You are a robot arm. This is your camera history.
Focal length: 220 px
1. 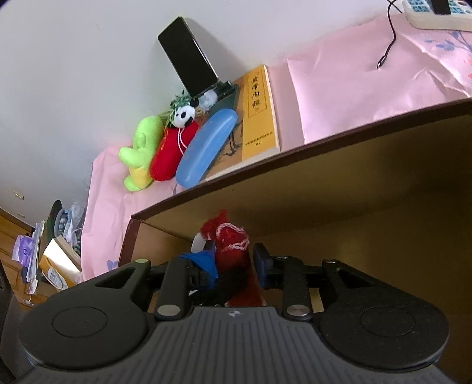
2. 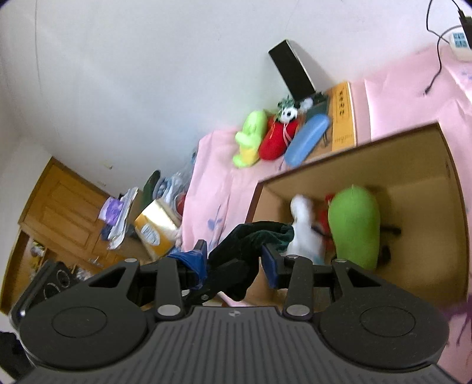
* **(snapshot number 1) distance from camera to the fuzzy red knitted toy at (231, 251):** 13.5 centimetres
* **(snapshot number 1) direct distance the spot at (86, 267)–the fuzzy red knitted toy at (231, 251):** 57.5 centimetres
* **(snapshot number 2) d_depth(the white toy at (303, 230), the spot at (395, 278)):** 11.7 centimetres
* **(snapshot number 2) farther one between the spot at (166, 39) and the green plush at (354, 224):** the spot at (166, 39)
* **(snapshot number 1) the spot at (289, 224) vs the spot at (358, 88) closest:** the spot at (289, 224)
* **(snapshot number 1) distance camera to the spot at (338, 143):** 11.5 centimetres
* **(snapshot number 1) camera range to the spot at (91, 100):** 47.3 centimetres
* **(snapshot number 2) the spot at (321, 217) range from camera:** 35.0 centimetres
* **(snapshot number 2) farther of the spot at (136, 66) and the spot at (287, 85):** the spot at (136, 66)
